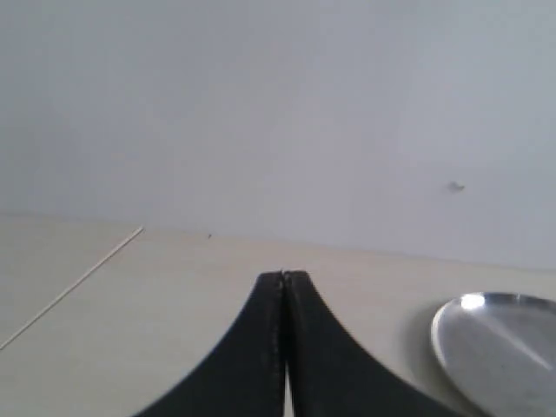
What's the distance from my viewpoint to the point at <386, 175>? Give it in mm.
Estimated at 659 mm.
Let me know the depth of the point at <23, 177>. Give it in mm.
Roughly 767 mm.
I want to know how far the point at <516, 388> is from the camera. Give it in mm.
Close to 426 mm.
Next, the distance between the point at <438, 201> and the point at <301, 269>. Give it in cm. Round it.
Roughly 24 cm.
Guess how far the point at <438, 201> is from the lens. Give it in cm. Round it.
66 cm or so.
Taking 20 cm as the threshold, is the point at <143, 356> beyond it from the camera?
Yes
